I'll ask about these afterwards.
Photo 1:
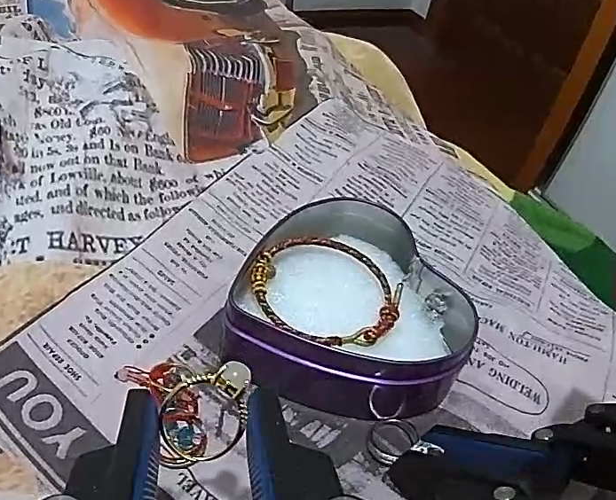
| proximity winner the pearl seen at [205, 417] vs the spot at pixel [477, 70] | the pearl seen at [205, 417] |
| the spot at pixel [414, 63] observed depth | 1.992 meters |
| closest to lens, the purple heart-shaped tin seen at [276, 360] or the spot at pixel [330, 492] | the spot at pixel [330, 492] |
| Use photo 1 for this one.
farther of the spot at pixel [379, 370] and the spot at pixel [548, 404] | the spot at pixel [548, 404] |
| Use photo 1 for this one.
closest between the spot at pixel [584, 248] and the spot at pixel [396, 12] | the spot at pixel [584, 248] |
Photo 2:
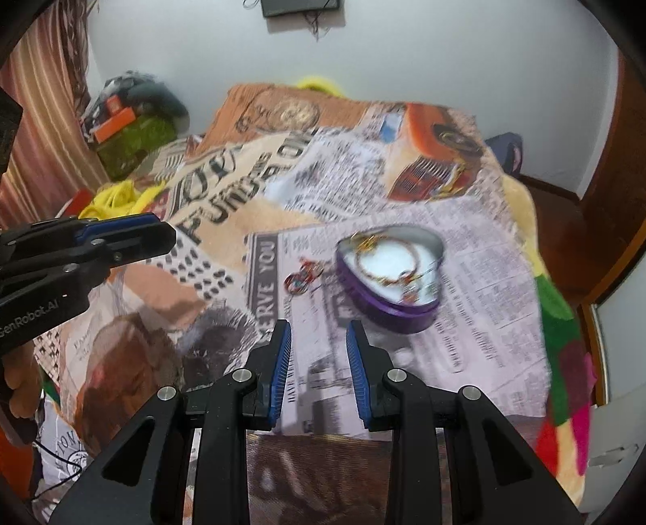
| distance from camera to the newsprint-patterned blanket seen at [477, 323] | 0.177 meters |
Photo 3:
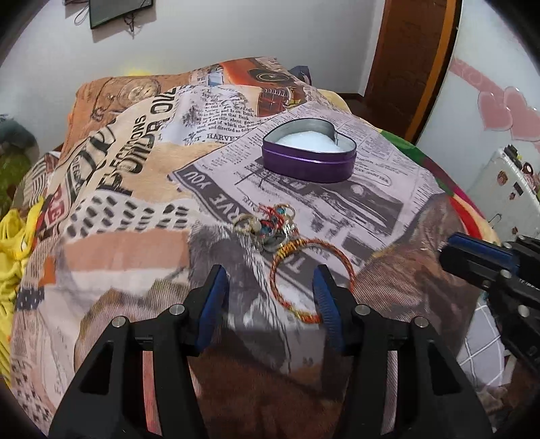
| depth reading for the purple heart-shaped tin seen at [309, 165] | 0.197 meters |
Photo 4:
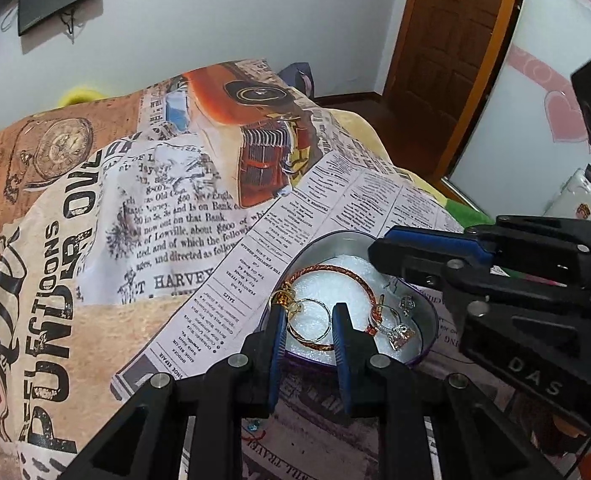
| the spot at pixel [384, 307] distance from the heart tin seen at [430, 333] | 0.034 meters |
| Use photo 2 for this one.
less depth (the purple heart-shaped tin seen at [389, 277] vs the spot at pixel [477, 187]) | the purple heart-shaped tin seen at [389, 277] |
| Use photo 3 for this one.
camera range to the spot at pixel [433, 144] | 0.868 meters |
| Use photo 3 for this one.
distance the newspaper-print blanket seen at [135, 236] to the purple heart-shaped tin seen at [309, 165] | 0.166 meters |
